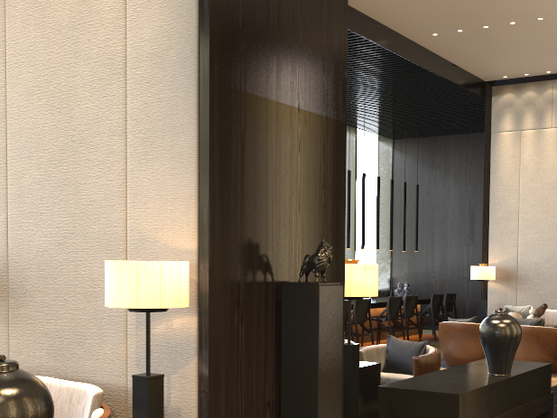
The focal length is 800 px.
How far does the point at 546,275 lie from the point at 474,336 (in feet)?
8.41

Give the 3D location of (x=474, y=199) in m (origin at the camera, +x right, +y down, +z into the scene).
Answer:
(3.86, -0.19, 15.65)

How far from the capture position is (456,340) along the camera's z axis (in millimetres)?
9863

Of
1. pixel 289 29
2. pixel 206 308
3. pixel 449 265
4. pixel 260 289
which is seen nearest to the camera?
pixel 206 308

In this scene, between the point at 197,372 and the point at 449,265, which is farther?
the point at 449,265

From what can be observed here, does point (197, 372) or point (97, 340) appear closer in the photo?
point (197, 372)

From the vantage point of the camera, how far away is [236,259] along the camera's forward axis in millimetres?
4033

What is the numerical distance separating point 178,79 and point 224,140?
38 centimetres

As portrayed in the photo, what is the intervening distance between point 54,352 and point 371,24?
630 centimetres

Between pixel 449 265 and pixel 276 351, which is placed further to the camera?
pixel 449 265

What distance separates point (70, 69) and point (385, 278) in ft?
41.8

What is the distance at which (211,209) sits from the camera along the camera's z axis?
390 centimetres

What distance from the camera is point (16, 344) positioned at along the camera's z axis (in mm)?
4706

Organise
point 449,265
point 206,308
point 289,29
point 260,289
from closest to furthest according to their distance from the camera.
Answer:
point 206,308 → point 260,289 → point 289,29 → point 449,265

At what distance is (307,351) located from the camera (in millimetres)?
4130

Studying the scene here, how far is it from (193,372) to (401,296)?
905 cm

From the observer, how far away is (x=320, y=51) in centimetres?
472

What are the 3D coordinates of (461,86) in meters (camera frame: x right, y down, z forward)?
(2.67, -1.78, 11.73)

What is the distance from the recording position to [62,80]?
4.57m

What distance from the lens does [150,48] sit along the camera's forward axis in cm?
420

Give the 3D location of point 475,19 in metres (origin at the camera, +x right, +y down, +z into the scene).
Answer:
(2.30, -2.20, 9.47)

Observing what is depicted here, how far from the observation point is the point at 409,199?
54.1ft

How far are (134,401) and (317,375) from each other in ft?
3.14
